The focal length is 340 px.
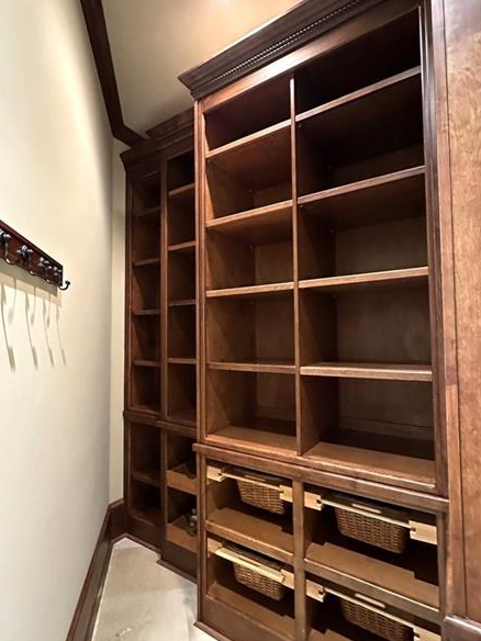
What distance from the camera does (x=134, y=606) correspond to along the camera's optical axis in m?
1.59

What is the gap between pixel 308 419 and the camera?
1.34 m

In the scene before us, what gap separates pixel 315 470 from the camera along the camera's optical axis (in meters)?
1.25

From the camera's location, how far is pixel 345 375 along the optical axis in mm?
1216

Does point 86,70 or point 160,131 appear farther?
point 160,131

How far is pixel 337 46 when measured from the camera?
122 centimetres

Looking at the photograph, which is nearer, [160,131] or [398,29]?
[398,29]

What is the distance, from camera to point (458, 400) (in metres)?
0.56

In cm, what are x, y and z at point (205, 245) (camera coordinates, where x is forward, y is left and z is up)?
(156, 17, 34)

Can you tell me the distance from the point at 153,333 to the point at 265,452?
134 cm

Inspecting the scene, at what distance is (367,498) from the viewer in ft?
4.05

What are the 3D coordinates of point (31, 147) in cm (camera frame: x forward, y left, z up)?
(94, 61, 50)

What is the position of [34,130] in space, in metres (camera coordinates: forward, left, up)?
(0.97, 0.61, 0.56)

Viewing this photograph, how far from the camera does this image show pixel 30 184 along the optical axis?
932mm

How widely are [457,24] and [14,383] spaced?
1.12 meters

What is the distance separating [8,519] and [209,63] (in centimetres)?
173

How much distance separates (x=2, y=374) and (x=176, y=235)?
1.50 meters

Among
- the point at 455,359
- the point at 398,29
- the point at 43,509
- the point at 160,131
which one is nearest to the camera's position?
the point at 455,359

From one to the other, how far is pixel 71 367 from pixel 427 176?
4.59 ft

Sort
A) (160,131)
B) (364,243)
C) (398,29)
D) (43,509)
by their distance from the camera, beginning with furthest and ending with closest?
(160,131), (364,243), (398,29), (43,509)

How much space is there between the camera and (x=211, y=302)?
1574 mm

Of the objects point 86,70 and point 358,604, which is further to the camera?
point 86,70

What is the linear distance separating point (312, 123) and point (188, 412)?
1595 mm
